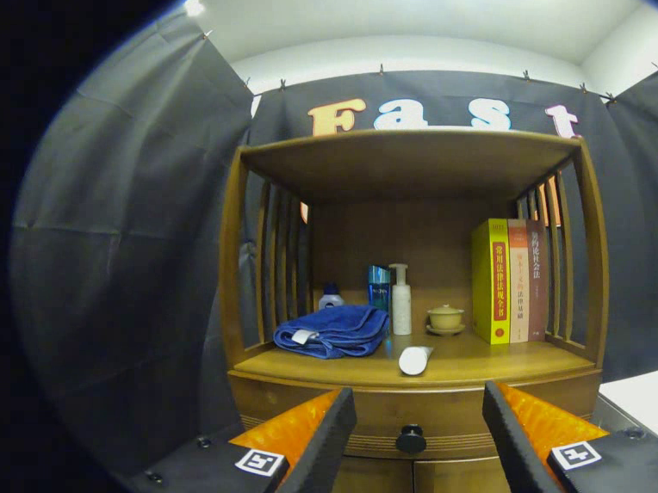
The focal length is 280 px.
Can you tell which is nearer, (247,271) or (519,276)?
(519,276)

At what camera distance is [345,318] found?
1.622ft

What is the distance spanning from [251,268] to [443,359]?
899 millimetres

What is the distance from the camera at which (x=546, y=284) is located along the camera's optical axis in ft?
1.370

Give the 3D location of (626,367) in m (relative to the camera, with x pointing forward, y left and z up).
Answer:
(0.587, -1.256, -0.600)

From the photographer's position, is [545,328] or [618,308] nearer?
[545,328]

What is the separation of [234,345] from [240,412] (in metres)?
0.126

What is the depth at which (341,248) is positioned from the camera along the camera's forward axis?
29.15 inches

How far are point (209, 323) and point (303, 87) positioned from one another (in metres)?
1.517

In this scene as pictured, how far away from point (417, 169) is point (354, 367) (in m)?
0.426

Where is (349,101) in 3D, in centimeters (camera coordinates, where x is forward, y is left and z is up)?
(133.3, -4.0, 89.2)

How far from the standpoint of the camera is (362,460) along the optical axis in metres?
0.278

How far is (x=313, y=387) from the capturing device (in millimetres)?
333

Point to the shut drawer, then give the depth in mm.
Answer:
(410, 416), 285 mm

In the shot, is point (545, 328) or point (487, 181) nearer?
point (545, 328)

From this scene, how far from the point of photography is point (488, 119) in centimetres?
107.0

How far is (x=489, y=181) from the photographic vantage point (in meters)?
0.521

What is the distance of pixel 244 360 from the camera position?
423mm
